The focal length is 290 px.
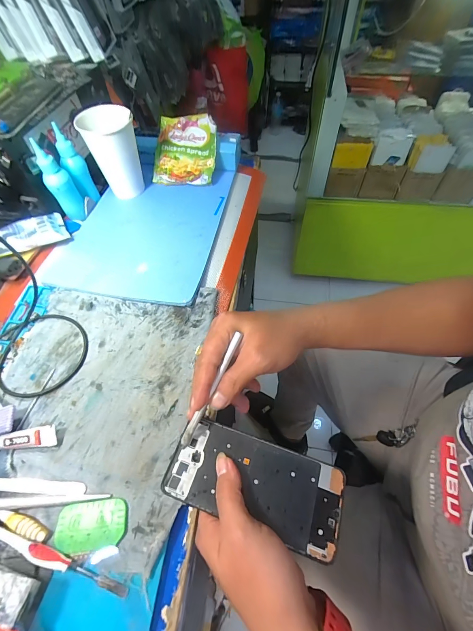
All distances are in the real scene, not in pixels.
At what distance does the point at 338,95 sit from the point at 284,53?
1726 mm

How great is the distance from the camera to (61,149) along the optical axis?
0.414 m

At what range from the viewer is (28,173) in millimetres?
394

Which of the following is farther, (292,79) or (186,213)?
(292,79)

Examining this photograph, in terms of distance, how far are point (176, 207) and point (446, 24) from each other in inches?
67.03

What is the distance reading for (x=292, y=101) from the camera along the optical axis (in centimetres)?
218.7

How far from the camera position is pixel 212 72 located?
1274 mm

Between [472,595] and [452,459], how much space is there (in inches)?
4.30

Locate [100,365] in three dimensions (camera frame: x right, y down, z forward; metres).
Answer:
(-0.155, 0.057, 0.331)

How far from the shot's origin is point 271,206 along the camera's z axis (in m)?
1.653

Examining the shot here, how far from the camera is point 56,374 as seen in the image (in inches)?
12.86

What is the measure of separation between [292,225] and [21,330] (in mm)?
1509

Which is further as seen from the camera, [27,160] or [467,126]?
[467,126]

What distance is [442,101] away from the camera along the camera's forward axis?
1.080 meters

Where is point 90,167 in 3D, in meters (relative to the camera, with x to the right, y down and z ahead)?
(-0.234, -0.238, 0.467)

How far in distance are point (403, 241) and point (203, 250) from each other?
1059 mm

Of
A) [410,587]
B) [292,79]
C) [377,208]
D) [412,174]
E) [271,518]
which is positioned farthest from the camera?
[292,79]

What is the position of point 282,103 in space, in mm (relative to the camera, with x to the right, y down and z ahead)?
(343, -1566, 2152)

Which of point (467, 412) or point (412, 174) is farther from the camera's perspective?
point (412, 174)

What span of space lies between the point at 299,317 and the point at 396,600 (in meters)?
0.370

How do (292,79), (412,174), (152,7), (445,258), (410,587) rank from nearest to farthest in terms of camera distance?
1. (410,587)
2. (152,7)
3. (412,174)
4. (445,258)
5. (292,79)

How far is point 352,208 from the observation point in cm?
105.2

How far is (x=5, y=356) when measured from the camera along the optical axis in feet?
1.095
